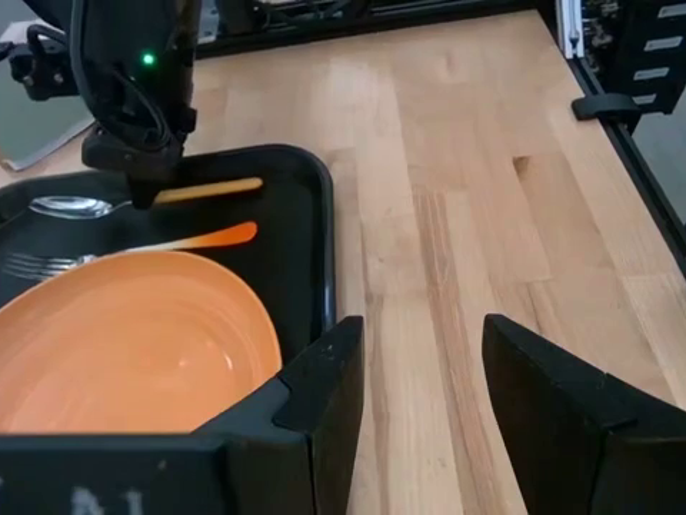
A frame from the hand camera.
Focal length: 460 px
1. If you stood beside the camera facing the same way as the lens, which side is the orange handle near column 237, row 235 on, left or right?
Left.
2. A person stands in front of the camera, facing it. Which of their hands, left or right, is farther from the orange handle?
Left.
